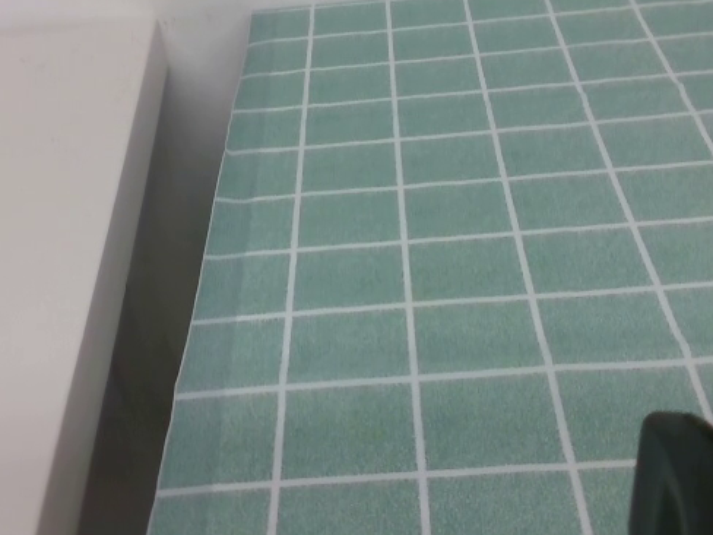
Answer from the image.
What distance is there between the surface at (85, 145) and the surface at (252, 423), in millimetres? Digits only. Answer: 204
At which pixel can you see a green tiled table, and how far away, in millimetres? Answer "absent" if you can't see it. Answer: (481, 227), 392 millimeters
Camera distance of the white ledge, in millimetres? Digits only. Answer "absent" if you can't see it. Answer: 365
